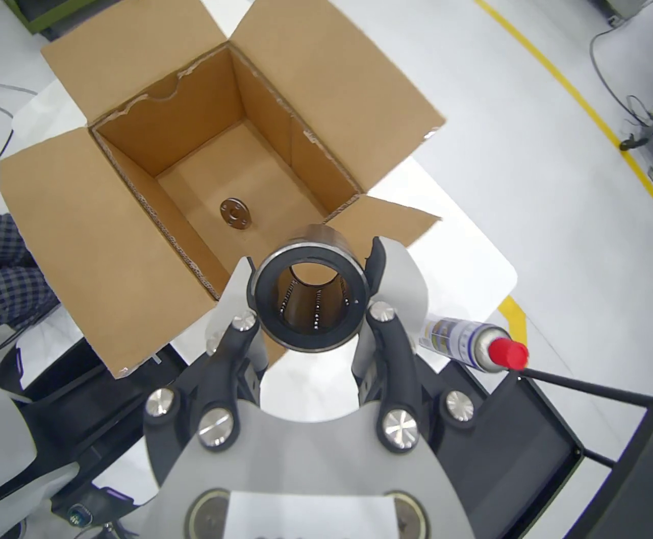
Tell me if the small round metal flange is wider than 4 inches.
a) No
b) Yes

a)

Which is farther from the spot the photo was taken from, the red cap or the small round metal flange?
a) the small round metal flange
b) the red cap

a)

